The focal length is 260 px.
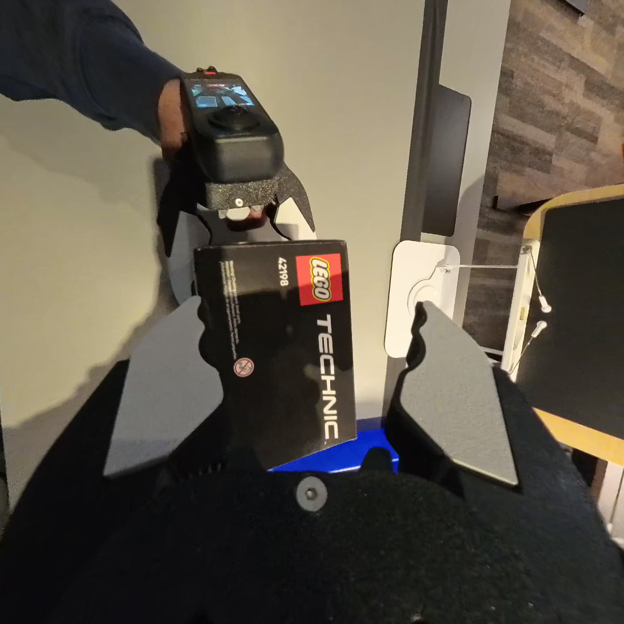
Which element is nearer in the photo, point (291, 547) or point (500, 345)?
point (291, 547)

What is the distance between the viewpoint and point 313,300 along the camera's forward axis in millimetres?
165

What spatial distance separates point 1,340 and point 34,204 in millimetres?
165

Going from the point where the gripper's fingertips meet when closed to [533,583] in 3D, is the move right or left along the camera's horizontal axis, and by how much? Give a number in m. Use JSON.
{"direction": "right", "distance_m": 0.035}

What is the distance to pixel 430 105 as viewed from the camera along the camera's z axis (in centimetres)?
46.8

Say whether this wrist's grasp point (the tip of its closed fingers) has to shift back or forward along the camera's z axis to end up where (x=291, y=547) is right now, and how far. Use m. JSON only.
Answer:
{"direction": "back", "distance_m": 0.101}

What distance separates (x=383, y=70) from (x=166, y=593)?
0.60 meters

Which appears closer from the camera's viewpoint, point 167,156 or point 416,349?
point 416,349

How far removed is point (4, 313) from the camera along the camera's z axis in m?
0.31

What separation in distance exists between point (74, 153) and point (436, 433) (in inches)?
17.78

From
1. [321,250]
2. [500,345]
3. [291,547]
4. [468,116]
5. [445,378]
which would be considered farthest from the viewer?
[500,345]

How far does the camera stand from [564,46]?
169.8 centimetres

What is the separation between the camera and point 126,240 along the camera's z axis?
0.34 metres

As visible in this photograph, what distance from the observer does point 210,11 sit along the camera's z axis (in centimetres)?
33.5

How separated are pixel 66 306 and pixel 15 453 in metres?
0.20

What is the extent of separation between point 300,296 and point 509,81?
231.4 cm

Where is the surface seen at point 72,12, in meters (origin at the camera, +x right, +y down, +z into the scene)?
(-0.188, -0.236, 0.206)

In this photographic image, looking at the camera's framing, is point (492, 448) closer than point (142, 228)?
Yes

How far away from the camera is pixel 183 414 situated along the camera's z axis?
68mm

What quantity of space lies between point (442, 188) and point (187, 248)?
491mm

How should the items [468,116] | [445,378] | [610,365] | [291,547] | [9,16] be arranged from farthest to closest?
[468,116], [610,365], [9,16], [445,378], [291,547]

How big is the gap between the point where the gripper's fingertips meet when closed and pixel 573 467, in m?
0.11

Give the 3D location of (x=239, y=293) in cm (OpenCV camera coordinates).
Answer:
(-4.1, -1.1, 14.7)

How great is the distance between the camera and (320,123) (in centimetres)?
40.5

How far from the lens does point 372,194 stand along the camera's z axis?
455mm

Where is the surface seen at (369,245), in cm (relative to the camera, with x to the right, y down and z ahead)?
(10.3, -11.8, 46.8)

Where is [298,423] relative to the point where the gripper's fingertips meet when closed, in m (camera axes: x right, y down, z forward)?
(-0.009, 0.082, 0.027)
